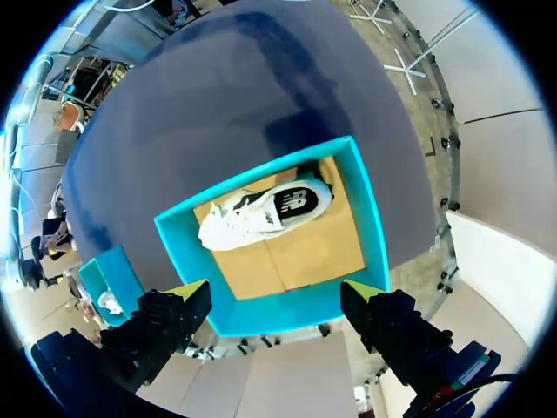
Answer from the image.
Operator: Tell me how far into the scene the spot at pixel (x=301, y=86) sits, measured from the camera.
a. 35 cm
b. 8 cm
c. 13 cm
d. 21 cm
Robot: a. 35 cm
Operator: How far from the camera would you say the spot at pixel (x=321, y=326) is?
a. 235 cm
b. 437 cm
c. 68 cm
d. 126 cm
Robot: d. 126 cm
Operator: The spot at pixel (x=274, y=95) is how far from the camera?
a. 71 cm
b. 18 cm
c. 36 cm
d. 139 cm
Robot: c. 36 cm
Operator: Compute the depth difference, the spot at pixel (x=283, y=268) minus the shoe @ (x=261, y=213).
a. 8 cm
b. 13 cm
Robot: b. 13 cm
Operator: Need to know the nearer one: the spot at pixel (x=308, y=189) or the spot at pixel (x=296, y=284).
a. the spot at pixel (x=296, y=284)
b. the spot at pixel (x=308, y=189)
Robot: b. the spot at pixel (x=308, y=189)
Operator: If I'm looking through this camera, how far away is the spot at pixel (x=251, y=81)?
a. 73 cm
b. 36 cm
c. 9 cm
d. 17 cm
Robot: b. 36 cm
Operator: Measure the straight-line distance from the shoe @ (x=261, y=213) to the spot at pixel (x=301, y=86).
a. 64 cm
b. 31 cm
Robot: b. 31 cm
